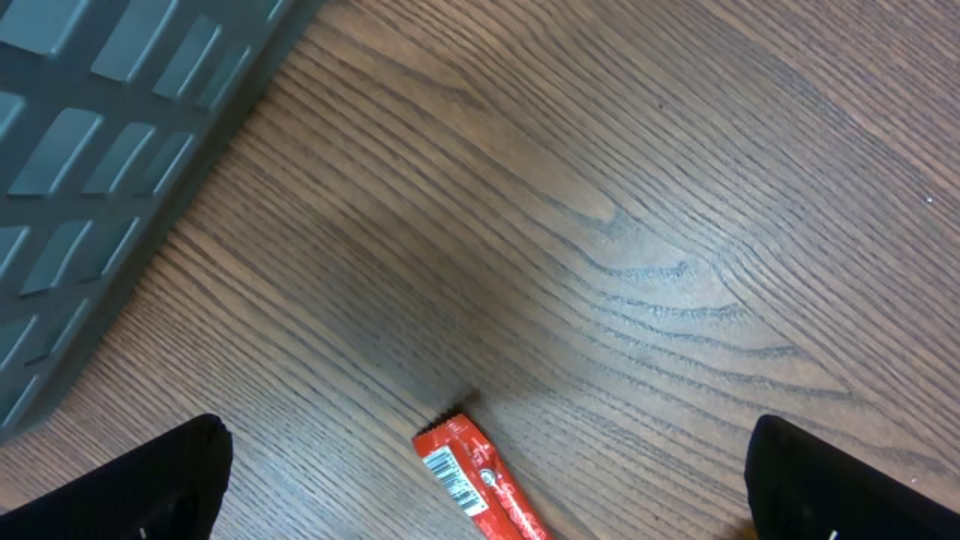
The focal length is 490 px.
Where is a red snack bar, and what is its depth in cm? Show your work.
Position in the image: (455, 449)
Opposite edges: (461, 505), (506, 468)
Apparent size = √((506 − 461)² + (505 − 468)²) = 58 px
Real size ≈ 2.7 cm
Depth = focal length × real size ÷ apparent size = 490 × 2.7 ÷ 58 = 22.8 cm
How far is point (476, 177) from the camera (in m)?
0.214
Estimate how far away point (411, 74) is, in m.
0.212
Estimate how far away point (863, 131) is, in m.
0.205
